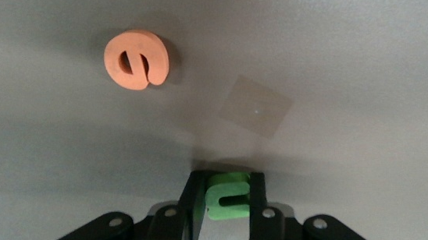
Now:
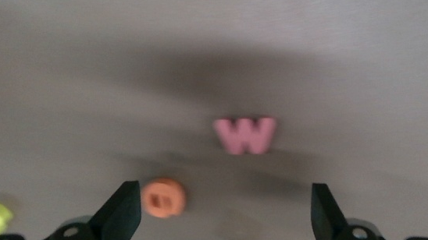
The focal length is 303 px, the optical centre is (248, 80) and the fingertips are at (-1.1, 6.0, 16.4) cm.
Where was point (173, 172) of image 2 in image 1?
[151, 19]
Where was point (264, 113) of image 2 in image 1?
out of view
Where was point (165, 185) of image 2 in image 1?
[138, 34]
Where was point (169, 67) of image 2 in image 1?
out of view
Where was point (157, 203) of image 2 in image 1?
[127, 66]
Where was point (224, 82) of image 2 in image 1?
out of view
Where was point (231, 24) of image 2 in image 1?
out of view
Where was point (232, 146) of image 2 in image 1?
out of view
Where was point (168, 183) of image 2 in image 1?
[143, 32]
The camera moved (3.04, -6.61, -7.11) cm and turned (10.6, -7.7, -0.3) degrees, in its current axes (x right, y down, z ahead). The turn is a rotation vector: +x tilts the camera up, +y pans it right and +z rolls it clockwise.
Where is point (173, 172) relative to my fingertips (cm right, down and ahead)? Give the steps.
Match in image 1: (151, 19)
Lens distortion: small
Corrected for the turn = (151, 19) rotated by (-10.6, 7.7, 0.3) degrees = (196, 77)
Parallax in y = 77 - 172 = -95 px
Pixels from centre = 77 - 80 = -3 px
Depth = (focal length * move down - pixels from centre * move ahead) / parallax = (303 * (-6.61) - (-3) * (-7.11)) / (-95) = (-2002.83 - 21.33) / (-95) = -2024.16 / (-95) = 21.3 cm
Right of the camera = (x - centre x) * depth / focal length = (173 - 248) * 21.3 / 303 = -5.3 cm
Down from the camera = (y - centre y) * depth / focal length = (172 - 80) * 21.3 / 303 = 6.5 cm
Offset = (right, down, depth) - fingertips = (-5.3, 6.5, 21.3) - (-1.1, 6.0, 16.4) = (-4.2, 0.5, 4.9) cm
If I closed now, would that point be between the fingertips? no
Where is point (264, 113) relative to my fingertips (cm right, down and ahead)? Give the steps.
Match in image 1: out of view, so can't triangulate
Depth ≈ 19.8 cm
Right of the camera = (x - centre x) * depth / focal length = (264 - 248) * 19.8 / 303 = 1.0 cm
Down from the camera = (y - centre y) * depth / focal length = (113 - 80) * 19.8 / 303 = 2.2 cm
Offset = (right, down, depth) - fingertips = (1.0, 2.2, 19.8) - (-1.1, 6.0, 16.4) = (2.1, -3.8, 3.4) cm
If I closed now, would that point be between the fingertips? no
